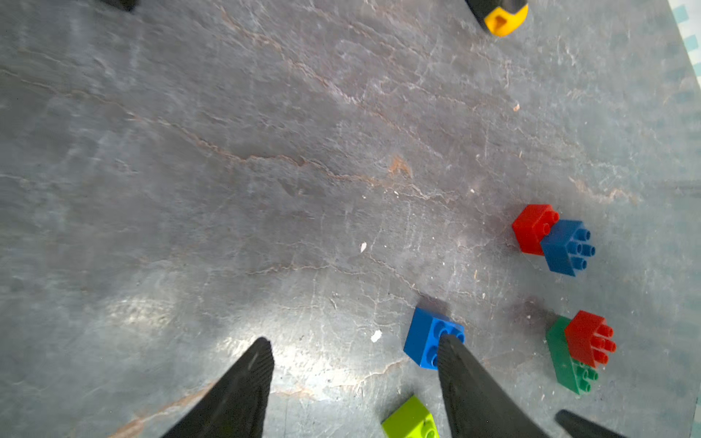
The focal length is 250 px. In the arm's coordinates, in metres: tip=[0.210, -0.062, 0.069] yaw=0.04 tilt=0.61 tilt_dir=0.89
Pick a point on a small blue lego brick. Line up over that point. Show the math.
Small blue lego brick: pixel (432, 324)
Going straight down, the gripper lands at: (310, 299)
Error right in the image ≈ 0.079 m
Error up in the image ≈ -0.022 m
Image right, in the arm's axes = (cos(yaw), sin(yaw)) = (cos(0.04), sin(0.04)) = (0.999, 0.040)
Image up, in the arm's axes = (-sin(yaw), cos(yaw)) = (-0.040, 0.999)
Move = error right * image right + error up * image up = 0.079 * (0.999, 0.040) + (-0.022) * (-0.040, 0.999) = (0.080, -0.019) m
Goal = tip + move = (0.210, -0.062) + (0.080, -0.019) = (0.290, -0.081) m
Length of the move = sqrt(0.080^2 + (-0.019)^2) = 0.082 m
Lined up already (within 0.02 m)? 0.082 >= 0.02, so no
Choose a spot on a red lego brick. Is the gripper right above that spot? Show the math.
Red lego brick: pixel (536, 219)
Going straight down, the gripper lands at: (310, 299)
Error right in the image ≈ 0.196 m
Error up in the image ≈ 0.042 m
Image right, in the arm's axes = (cos(yaw), sin(yaw)) = (cos(0.04), sin(0.04)) = (0.999, 0.040)
Image up, in the arm's axes = (-sin(yaw), cos(yaw)) = (-0.040, 0.999)
Move = error right * image right + error up * image up = 0.196 * (0.999, 0.040) + 0.042 * (-0.040, 0.999) = (0.194, 0.050) m
Goal = tip + move = (0.210, -0.062) + (0.194, 0.050) = (0.404, -0.012) m
Length of the move = sqrt(0.194^2 + 0.050^2) = 0.200 m
Lined up (within 0.02 m)? 0.200 >= 0.02, so no
